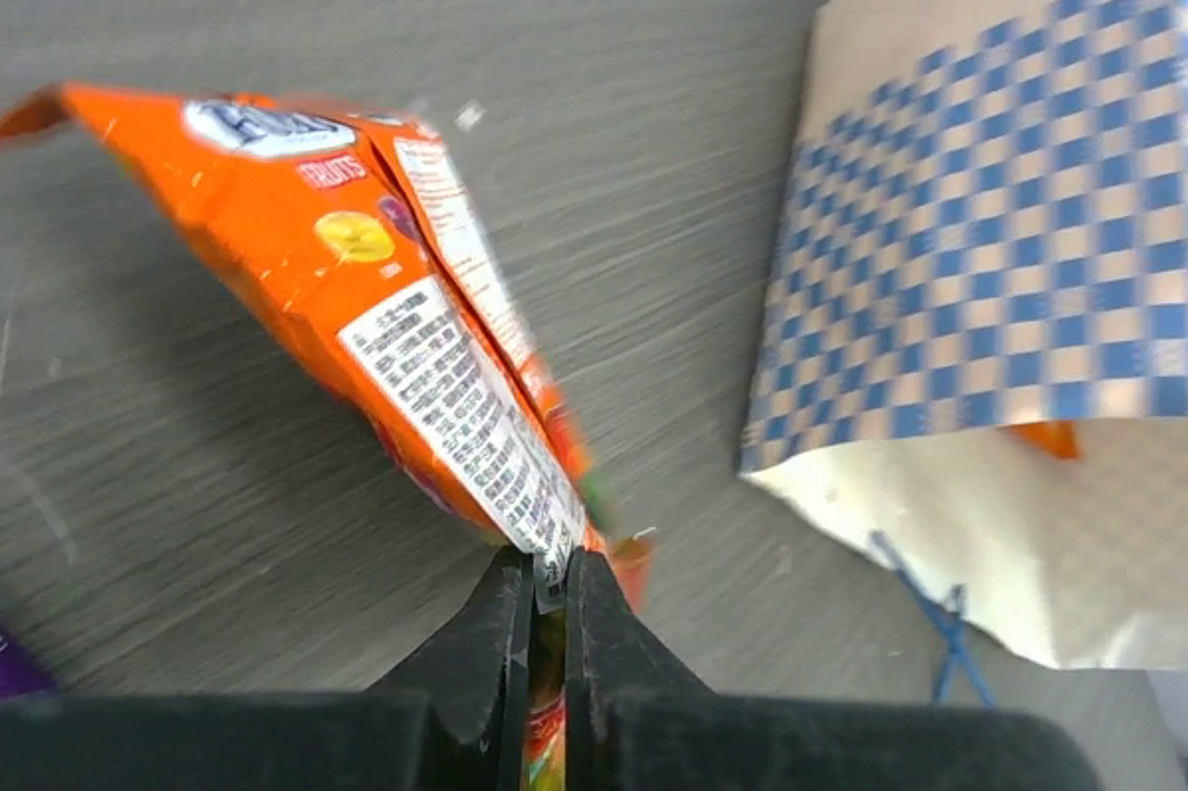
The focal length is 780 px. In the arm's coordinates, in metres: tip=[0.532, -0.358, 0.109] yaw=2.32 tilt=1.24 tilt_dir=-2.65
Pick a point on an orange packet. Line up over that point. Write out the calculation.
Orange packet: at (377, 294)
Where the gripper would land: (368, 599)
Error right in the picture ≈ -0.042 m
Error up in the picture ≈ 0.039 m
Picture right, in the arm's axes = (cos(yaw), sin(yaw)) = (cos(2.32), sin(2.32)) = (-0.681, 0.732)
Picture up, in the arm's axes = (-sin(yaw), cos(yaw)) = (-0.732, -0.681)
Move = error right · picture right + error up · picture up = -0.042 · (-0.681, 0.732) + 0.039 · (-0.732, -0.681) = (0.000, -0.057) m
Target = tip + move = (0.532, -0.358) + (0.000, -0.057) = (0.532, -0.415) m
Length of the move = √(0.000² + (-0.057)²) = 0.057 m
Lined up before the move (within 0.02 m)? 0.057 ≥ 0.02, so no
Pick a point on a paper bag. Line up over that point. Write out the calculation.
Paper bag: at (990, 256)
Where the gripper would land: (368, 599)
Error right in the picture ≈ 0.157 m
Error up in the picture ≈ 0.111 m
Picture right, in the arm's axes = (cos(yaw), sin(yaw)) = (cos(2.32), sin(2.32)) = (-0.681, 0.732)
Picture up, in the arm's axes = (-sin(yaw), cos(yaw)) = (-0.732, -0.681)
Move = error right · picture right + error up · picture up = 0.157 · (-0.681, 0.732) + 0.111 · (-0.732, -0.681) = (-0.188, 0.039) m
Target = tip + move = (0.532, -0.358) + (-0.188, 0.039) = (0.344, -0.319) m
Length of the move = √((-0.188)² + 0.039²) = 0.192 m
Lined up before the move (within 0.02 m)? 0.192 ≥ 0.02, so no
